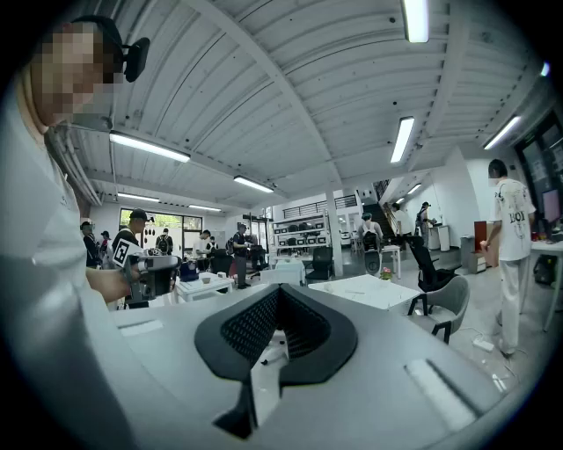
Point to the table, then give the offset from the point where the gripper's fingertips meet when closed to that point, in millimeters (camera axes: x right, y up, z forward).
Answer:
(369, 290), offset (730, -537, 781)

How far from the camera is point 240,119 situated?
159.2 centimetres

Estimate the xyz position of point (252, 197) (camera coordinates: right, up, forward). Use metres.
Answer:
(-1.105, 0.824, 4.942)

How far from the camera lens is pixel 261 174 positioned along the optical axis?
3.355m

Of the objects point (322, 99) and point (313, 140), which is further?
point (313, 140)

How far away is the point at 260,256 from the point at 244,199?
230.9 cm

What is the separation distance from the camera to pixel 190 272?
143.7 cm

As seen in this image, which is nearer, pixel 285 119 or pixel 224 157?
pixel 285 119

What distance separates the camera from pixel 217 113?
4.674 feet

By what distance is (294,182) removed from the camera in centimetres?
400.3

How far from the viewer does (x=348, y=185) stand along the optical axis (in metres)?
3.832

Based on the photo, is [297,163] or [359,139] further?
[297,163]

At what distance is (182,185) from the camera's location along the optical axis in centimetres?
326.0

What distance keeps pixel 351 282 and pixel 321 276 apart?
1.489m

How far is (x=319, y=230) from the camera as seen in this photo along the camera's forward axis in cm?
372.6

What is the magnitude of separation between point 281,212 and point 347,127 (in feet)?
14.271

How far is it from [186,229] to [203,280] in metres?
4.950

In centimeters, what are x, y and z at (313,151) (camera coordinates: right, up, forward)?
(66.0, 139.6, 252.8)
